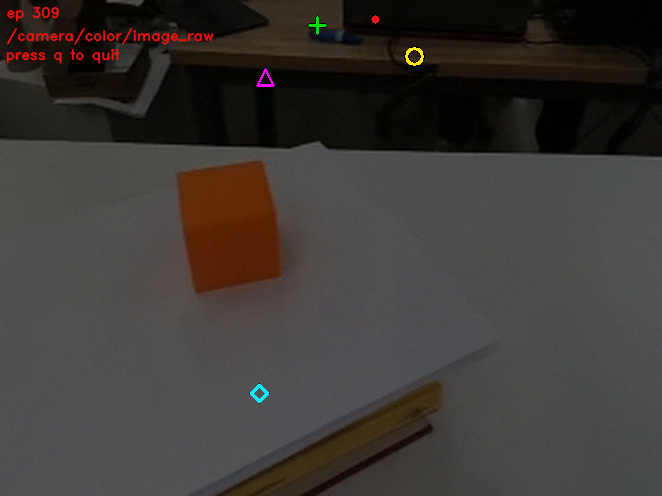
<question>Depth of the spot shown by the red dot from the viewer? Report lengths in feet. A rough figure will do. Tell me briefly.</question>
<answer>Around 4 ft.</answer>
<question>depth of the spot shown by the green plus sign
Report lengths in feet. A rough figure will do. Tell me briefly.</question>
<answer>4 ft or so.</answer>
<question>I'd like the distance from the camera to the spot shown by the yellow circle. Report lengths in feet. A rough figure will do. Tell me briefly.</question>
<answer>About 4 ft from the camera.</answer>
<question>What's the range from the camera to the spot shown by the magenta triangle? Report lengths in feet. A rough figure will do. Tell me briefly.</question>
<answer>Looks like 4 ft.</answer>
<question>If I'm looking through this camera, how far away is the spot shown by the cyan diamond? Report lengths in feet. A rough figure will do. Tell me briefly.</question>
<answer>It's roughly 1 ft from the lens.</answer>
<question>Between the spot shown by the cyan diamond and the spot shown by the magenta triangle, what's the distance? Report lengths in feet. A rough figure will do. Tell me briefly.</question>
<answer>I get 3 ft.</answer>
